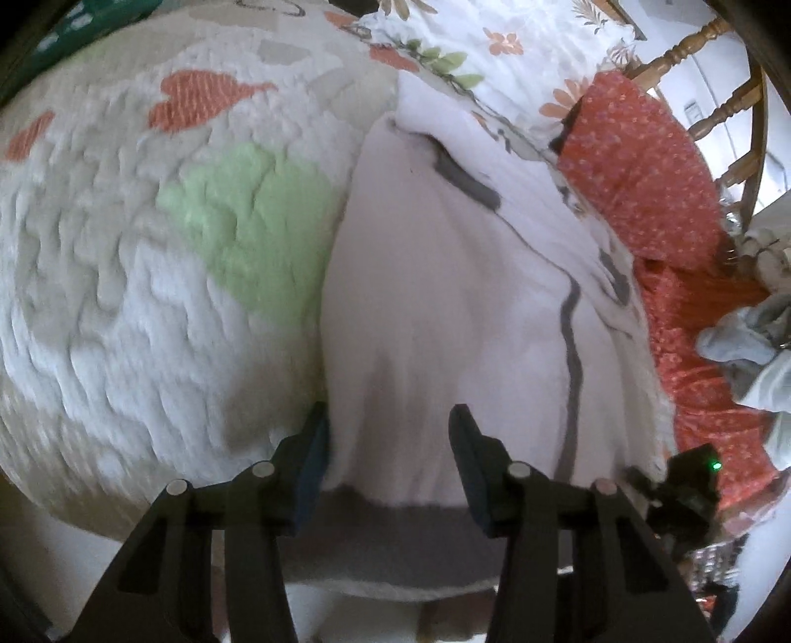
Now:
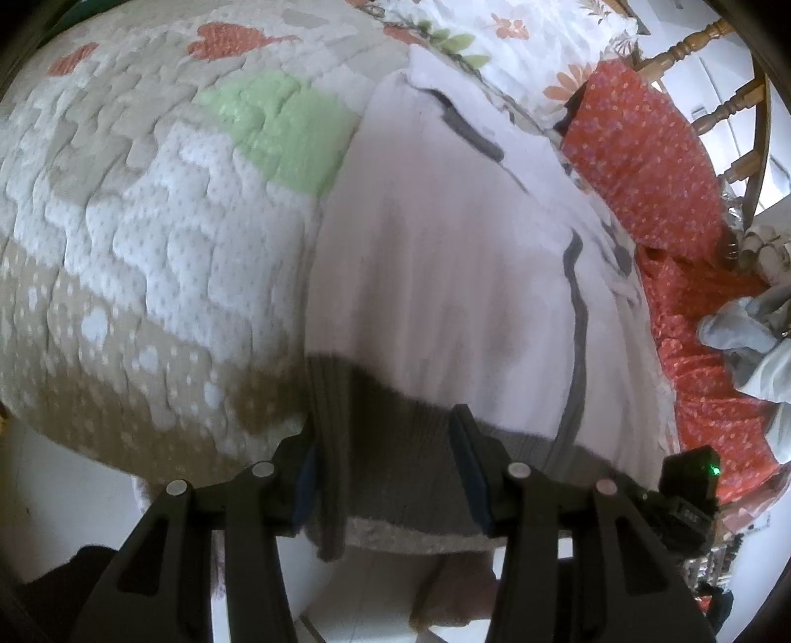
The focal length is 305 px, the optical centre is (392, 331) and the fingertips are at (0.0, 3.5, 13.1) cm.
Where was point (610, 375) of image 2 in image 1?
[603, 425]
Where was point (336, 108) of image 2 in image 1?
[317, 185]
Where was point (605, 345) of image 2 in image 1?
[599, 396]
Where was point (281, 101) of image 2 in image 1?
[253, 191]
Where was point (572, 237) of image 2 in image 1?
[569, 287]
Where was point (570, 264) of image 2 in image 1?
[567, 319]
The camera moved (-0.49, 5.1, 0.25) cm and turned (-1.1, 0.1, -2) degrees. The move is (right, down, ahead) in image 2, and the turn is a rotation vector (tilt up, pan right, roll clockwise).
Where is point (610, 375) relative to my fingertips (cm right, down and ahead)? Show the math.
Same point in image 1: (603, 425)
Lens distortion: too large to triangulate
Depth ≈ 22.9 cm
Right of the camera ≈ 20.4 cm
Down from the camera ≈ 4.1 cm
Offset = (right, down, depth) − fingertips = (20.4, 4.1, 22.9) − (0.0, 3.5, 13.1) = (20.4, 0.6, 9.8) cm
Would closing now pinch that exact spot? no
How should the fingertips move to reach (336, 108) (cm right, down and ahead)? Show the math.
Same point in image 1: (317, 185)
Lens distortion: too large to triangulate
Depth ≈ 14.4 cm
Right of the camera ≈ -3.3 cm
Down from the camera ≈ -13.3 cm
Offset = (right, down, depth) − fingertips = (-3.3, -13.3, 14.4) − (0.0, 3.5, 13.1) = (-3.3, -16.8, 1.3) cm
Would closing now pinch that exact spot? no
